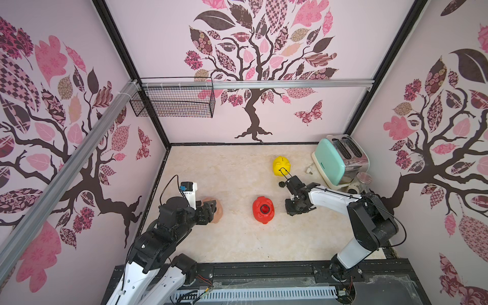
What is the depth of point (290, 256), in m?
0.81
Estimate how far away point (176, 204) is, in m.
0.49
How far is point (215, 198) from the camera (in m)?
0.99
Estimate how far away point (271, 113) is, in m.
1.12
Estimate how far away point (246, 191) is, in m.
1.02
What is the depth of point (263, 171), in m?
1.09
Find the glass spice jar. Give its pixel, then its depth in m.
(359, 183), 0.884 m
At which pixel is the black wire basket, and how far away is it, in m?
(166, 97), 0.965 m
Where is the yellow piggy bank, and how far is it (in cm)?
(281, 165), 101.7 cm
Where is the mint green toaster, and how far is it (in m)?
(339, 160), 0.916 m
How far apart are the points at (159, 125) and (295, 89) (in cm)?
82.5
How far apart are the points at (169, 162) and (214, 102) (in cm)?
47.2
